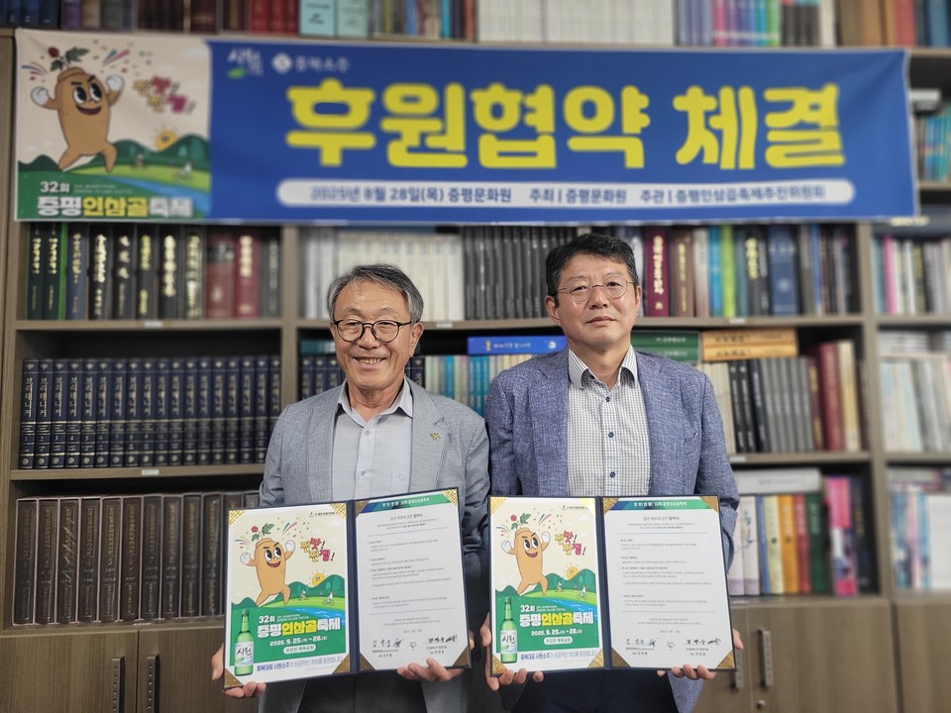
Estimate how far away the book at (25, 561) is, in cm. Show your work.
Edges: (27, 498), (22, 624)
True size ~ 34.6 cm
Apparent size = sqrt((27 - 22)**2 + (624 - 498)**2) = 126 px
Focal length ~ 710 px
Distance from the camera = focal length * true size / apparent size = 710 * 34.6 / 126 = 195.0 cm
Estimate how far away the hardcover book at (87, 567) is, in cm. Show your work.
Edges: (91, 497), (87, 622)
True size ~ 34.4 cm
Apparent size = sqrt((91 - 87)**2 + (622 - 497)**2) = 125 px
Distance from the camera = focal length * true size / apparent size = 710 * 34.4 / 125 = 195.4 cm
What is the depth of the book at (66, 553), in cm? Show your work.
Edges: (70, 498), (66, 623)
True size ~ 34.5 cm
Apparent size = sqrt((70 - 66)**2 + (623 - 498)**2) = 125 px
Distance from the camera = focal length * true size / apparent size = 710 * 34.5 / 125 = 196.0 cm
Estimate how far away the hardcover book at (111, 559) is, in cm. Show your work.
Edges: (111, 497), (108, 622)
True size ~ 34.6 cm
Apparent size = sqrt((111 - 108)**2 + (622 - 497)**2) = 125 px
Distance from the camera = focal length * true size / apparent size = 710 * 34.6 / 125 = 196.5 cm
